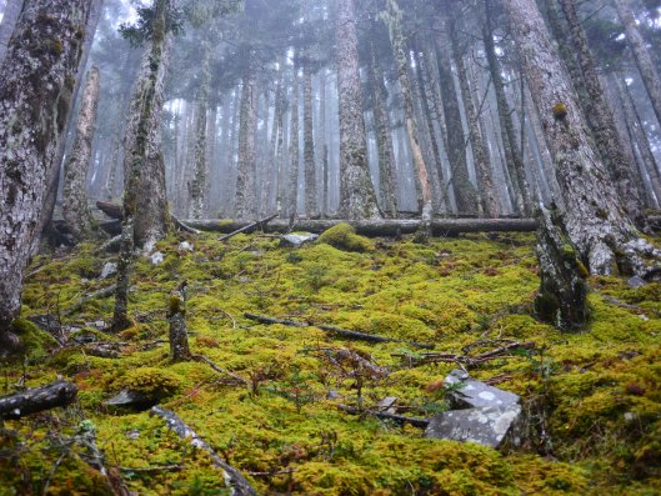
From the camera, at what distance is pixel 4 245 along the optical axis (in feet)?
12.2

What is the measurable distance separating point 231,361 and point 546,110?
7519 mm

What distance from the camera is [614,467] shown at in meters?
2.01

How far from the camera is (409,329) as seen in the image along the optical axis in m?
4.79

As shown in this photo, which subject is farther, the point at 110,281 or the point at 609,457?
the point at 110,281

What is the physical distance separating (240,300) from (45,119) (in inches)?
135

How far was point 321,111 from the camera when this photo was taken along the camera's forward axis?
1459 inches

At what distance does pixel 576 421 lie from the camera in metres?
2.42

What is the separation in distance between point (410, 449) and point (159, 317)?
4.41 meters

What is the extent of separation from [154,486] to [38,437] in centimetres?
54

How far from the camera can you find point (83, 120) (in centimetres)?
1094

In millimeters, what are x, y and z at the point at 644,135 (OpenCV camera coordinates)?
(14270, -5116, 19197)

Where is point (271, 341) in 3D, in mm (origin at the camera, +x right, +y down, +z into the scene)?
(-624, 995, 4408)

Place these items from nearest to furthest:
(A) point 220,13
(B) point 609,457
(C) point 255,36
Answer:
(B) point 609,457 → (A) point 220,13 → (C) point 255,36

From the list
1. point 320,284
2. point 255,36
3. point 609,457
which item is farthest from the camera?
point 255,36

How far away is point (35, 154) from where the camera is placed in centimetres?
400

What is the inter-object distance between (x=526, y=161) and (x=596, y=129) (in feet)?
89.8

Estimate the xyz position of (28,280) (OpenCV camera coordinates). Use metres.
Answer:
(-5.55, 0.60, 7.55)

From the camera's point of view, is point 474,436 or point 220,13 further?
point 220,13

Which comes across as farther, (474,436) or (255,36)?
(255,36)

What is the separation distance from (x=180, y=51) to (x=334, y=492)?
95.0 feet

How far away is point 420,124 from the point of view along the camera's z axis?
2473cm

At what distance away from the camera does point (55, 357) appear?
3.70 metres
